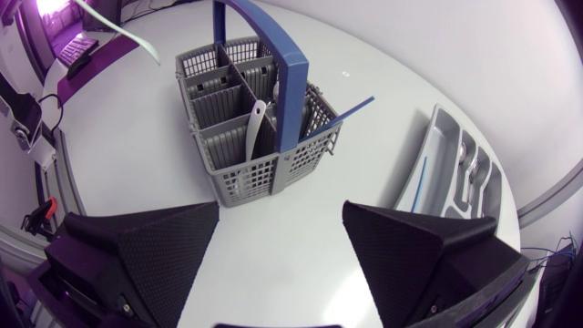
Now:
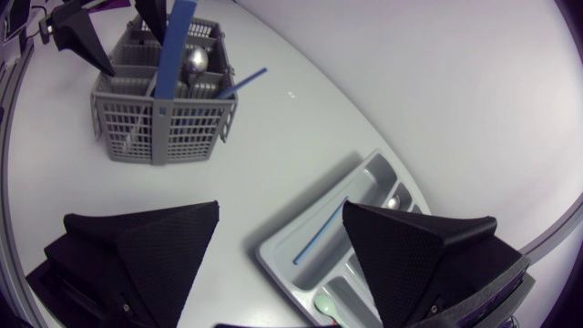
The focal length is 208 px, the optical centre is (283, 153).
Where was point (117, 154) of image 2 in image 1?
[235, 200]
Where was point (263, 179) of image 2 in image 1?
[362, 168]
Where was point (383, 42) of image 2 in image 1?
out of view
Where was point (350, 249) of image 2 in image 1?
[443, 206]
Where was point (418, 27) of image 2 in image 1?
out of view
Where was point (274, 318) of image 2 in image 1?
hidden
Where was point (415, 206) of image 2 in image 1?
[480, 148]
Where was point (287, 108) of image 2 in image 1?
[350, 90]
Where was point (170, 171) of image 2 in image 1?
[287, 192]
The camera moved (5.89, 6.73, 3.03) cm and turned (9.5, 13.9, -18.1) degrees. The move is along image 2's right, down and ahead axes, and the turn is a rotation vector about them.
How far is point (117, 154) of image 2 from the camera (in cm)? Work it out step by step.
Match in image 1: (235, 200)
Lens distortion: too large to triangulate
Depth ≈ 19.4 cm
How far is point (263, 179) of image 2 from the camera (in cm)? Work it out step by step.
Match in image 1: (362, 168)
Lens distortion: small
Without the rotation = (362, 168) rotated by (-9.5, -13.9, 18.1) degrees = (297, 217)
Parallax in y = 217 − 179 = 38 px
Pixels from centre = 217 − 153 = 64 px
Depth = (focal length × move down − pixels from centre × move ahead) / parallax = (208 × 6.73 − 64 × 3.03) / 38 = (1399.84 − 193.92) / 38 = 1205.92 / 38 = 31.7 cm
